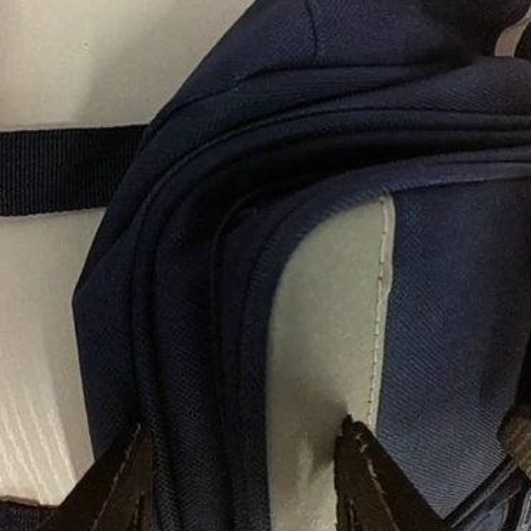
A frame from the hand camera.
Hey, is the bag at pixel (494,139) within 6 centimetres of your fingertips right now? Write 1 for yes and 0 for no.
0
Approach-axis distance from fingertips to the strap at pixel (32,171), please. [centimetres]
~5.7 centimetres
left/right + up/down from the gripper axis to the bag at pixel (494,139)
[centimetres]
6.3 centimetres to the right, 5.0 centimetres up
